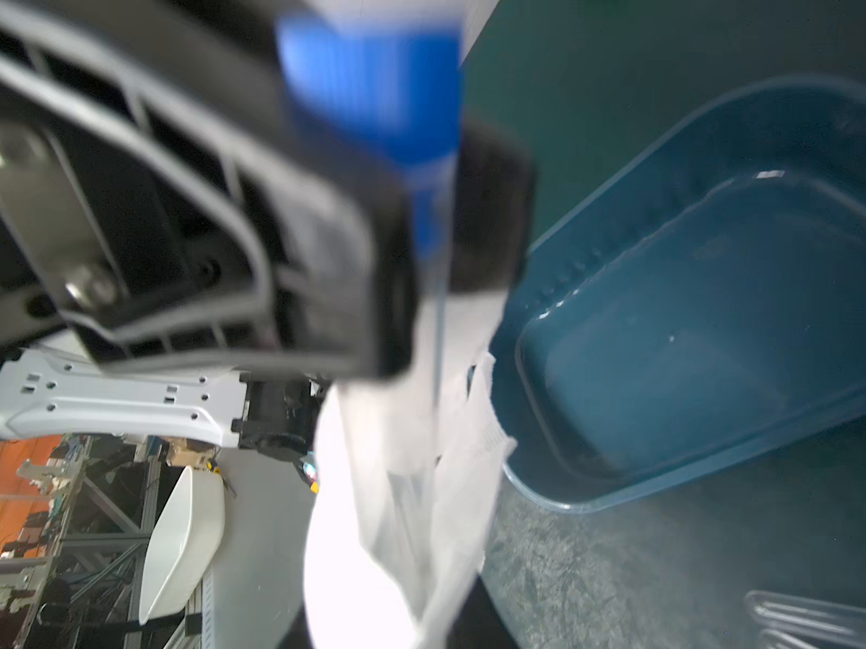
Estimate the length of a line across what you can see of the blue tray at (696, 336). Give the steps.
Real span: about 17.2 cm
Edges: (653, 145), (760, 453)
Span in pixels = sqrt((760 - 653)^2 + (453 - 145)^2) = 326 px
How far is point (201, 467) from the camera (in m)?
0.76
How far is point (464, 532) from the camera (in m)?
0.07
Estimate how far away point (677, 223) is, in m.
0.26
